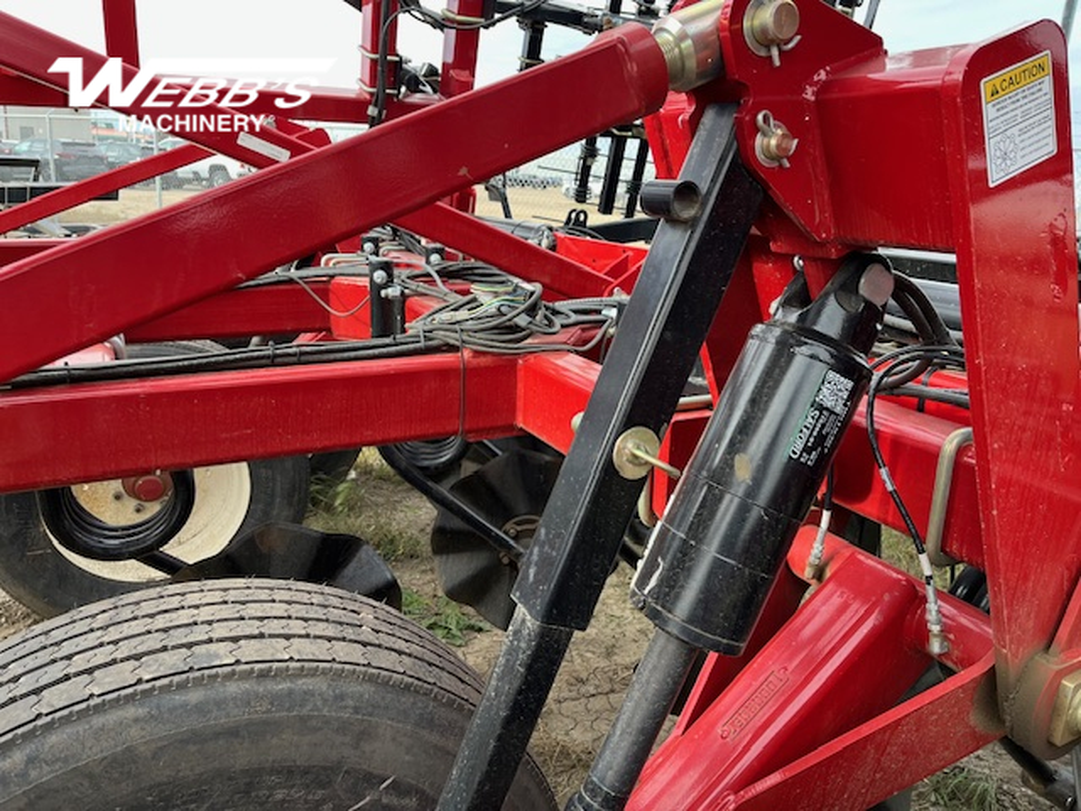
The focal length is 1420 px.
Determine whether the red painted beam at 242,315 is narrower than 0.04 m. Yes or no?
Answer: no
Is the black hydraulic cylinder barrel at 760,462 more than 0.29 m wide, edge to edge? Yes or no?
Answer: no
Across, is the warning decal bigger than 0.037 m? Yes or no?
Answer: yes
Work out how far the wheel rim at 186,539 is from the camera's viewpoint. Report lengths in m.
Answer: 3.08 m
